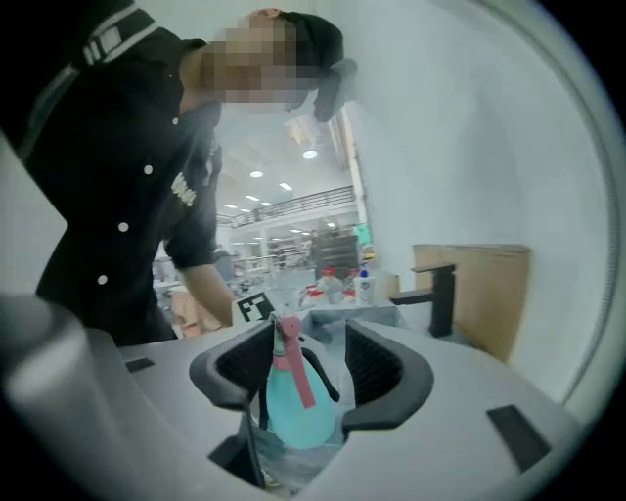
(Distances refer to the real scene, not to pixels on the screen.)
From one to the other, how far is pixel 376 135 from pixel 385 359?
1.41 metres

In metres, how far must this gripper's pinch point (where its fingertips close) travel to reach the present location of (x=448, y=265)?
0.33

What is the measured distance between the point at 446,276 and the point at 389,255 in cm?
117.1

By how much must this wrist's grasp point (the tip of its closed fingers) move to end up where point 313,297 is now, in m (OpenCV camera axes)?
(0.018, 0.344, 1.048)

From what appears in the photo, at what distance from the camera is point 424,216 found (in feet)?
1.74

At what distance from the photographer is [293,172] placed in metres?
5.19

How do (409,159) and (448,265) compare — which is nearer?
(448,265)

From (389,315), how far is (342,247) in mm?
1152

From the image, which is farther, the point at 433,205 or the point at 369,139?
the point at 369,139

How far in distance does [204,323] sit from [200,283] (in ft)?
5.53

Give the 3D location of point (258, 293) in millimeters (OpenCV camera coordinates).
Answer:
(-96, 80, 252)

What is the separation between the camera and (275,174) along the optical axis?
16.904 feet

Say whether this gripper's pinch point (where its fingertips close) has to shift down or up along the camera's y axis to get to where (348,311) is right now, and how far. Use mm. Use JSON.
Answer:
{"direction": "down", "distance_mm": 184}

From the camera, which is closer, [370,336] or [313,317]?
[370,336]

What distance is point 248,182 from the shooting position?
5.02 m

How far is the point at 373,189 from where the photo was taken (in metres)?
1.76

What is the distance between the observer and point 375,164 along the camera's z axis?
4.277 feet

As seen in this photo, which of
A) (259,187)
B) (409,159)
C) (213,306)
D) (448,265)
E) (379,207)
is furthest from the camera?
(259,187)

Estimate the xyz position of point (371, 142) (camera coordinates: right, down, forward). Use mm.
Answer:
(572, -1028, 1203)

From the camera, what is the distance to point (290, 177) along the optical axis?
5193mm

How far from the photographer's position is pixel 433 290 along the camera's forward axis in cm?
27.8

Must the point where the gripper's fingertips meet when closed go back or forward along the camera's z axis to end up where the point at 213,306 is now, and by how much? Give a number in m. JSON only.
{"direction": "forward", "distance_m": 0.217}

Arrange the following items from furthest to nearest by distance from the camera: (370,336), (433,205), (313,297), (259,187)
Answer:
(259,187), (313,297), (433,205), (370,336)

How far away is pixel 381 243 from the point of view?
1685 millimetres

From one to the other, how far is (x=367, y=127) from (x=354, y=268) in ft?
4.73

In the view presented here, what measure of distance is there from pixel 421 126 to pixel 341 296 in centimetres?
132.6

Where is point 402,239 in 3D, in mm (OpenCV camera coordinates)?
(588, -60, 878)
